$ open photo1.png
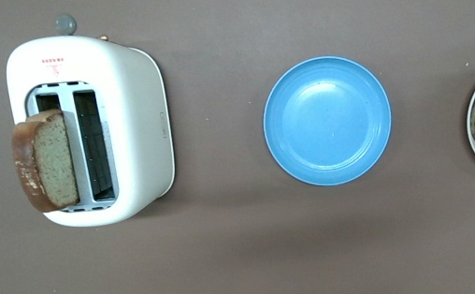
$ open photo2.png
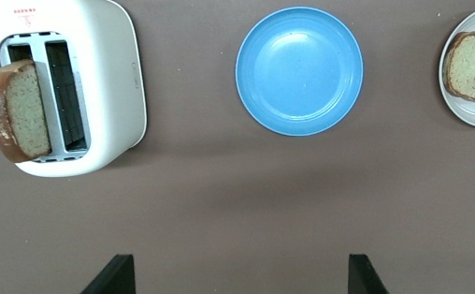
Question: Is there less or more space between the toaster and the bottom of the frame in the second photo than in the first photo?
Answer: more

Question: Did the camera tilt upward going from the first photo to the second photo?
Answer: no

